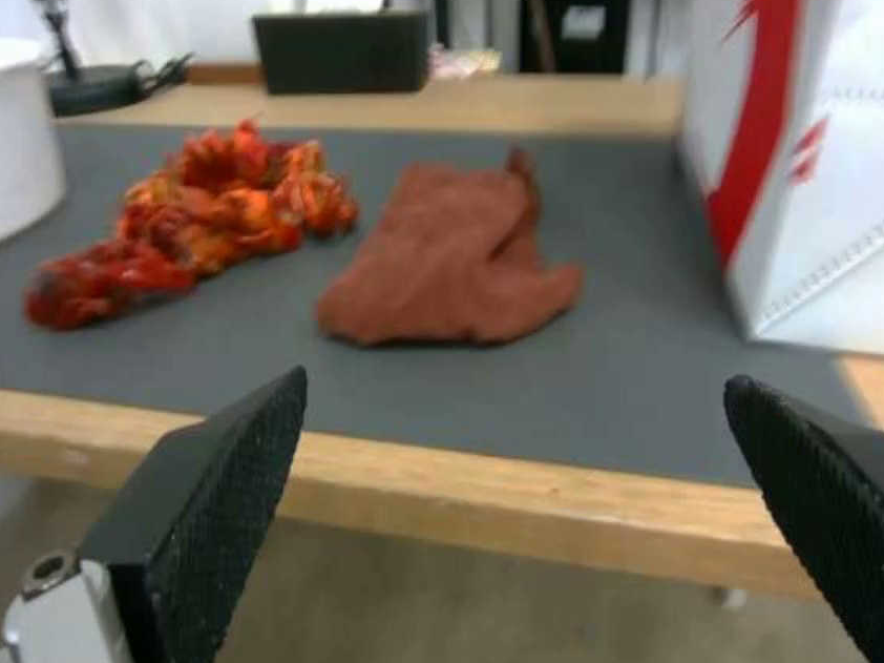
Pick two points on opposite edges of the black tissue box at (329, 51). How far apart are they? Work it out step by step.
Actual span ≈ 24.1 cm
Edges: (259, 53), (428, 50)
Span in pixels = sqrt((428 - 259)^2 + (53 - 50)^2) = 169 px
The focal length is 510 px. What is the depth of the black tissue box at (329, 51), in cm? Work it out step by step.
Distance = focal length * actual span / span in pixels = 510 * 24.1 / 169 = 72.7 cm
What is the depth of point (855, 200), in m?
0.242
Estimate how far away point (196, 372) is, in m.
0.276
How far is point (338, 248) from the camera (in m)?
0.378
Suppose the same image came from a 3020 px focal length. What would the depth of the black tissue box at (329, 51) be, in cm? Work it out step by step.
Distance = focal length * actual span / span in pixels = 3020 * 24.1 / 169 = 430.7 cm
